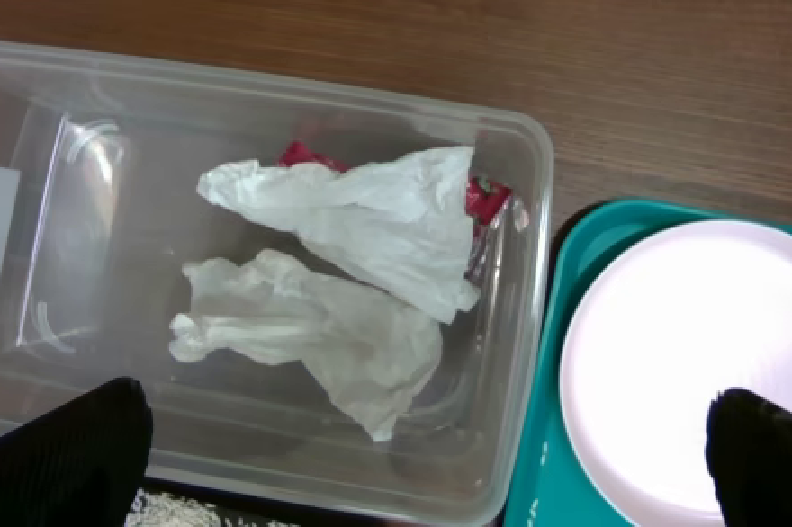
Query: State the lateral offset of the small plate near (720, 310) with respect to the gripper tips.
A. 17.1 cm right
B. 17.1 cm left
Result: A
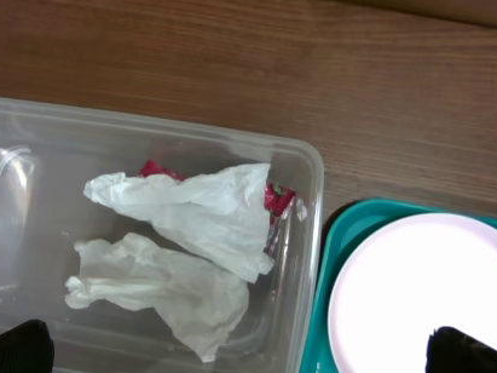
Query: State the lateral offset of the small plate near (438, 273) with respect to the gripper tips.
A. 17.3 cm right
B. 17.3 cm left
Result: A
